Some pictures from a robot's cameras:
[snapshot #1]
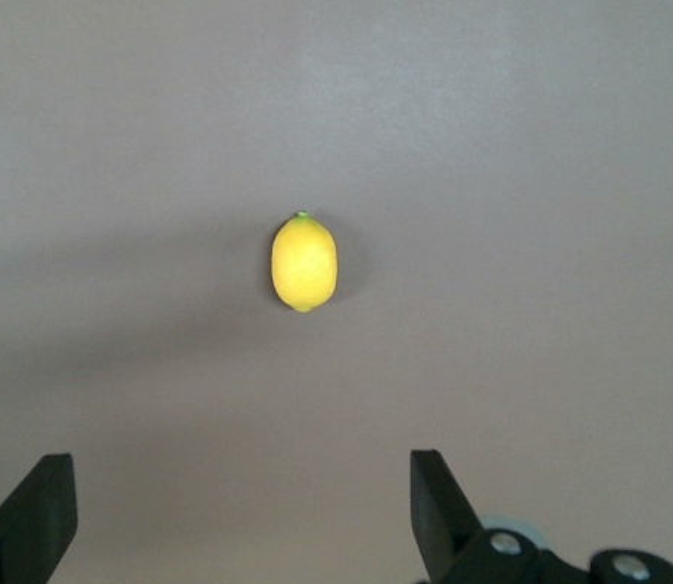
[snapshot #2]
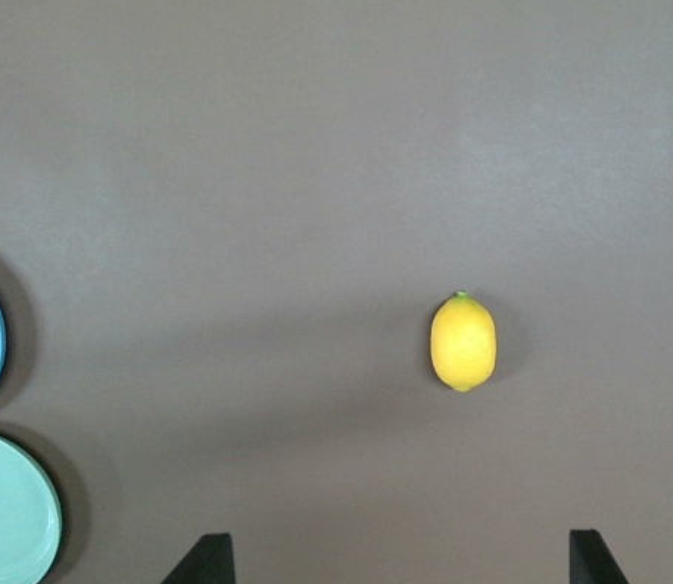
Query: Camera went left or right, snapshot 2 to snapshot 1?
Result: right
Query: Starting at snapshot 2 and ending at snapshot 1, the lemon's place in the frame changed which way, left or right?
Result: left
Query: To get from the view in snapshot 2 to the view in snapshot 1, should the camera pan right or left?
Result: right
